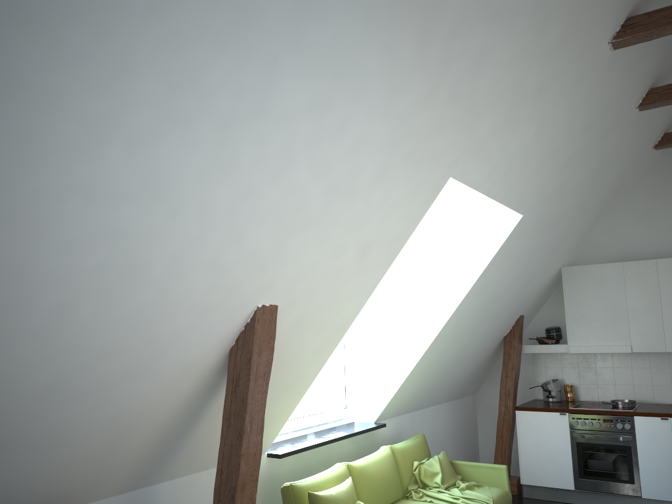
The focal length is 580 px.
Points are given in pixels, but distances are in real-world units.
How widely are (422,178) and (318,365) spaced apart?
1.33m

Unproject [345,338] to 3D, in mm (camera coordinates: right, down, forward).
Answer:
(85, 767, 5170)

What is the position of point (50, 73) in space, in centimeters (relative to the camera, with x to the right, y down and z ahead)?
(-74, -46, 150)

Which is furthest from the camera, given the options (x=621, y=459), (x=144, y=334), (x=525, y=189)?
(x=621, y=459)

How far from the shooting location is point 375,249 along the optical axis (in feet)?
10.6

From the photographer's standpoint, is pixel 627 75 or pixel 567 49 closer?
pixel 567 49

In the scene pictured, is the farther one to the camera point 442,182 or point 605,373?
point 605,373

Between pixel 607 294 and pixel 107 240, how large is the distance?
17.6 feet

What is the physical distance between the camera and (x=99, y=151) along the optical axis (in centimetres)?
172

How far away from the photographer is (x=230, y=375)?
9.21ft

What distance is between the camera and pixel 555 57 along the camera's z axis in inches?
131

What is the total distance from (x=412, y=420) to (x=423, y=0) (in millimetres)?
4271

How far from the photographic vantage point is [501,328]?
6047mm

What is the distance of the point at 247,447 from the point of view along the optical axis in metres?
2.75

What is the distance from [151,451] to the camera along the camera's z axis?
289 cm

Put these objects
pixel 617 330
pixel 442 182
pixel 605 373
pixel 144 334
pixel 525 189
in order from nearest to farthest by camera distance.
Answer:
pixel 144 334 → pixel 442 182 → pixel 525 189 → pixel 617 330 → pixel 605 373

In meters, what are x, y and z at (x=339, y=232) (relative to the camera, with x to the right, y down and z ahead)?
(0.02, -0.10, 2.87)

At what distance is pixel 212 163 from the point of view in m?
2.05

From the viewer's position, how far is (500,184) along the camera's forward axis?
385cm

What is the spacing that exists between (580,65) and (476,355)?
10.7ft

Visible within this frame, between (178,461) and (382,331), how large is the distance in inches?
92.6

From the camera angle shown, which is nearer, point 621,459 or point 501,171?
point 501,171

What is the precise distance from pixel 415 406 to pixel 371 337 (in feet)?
3.25
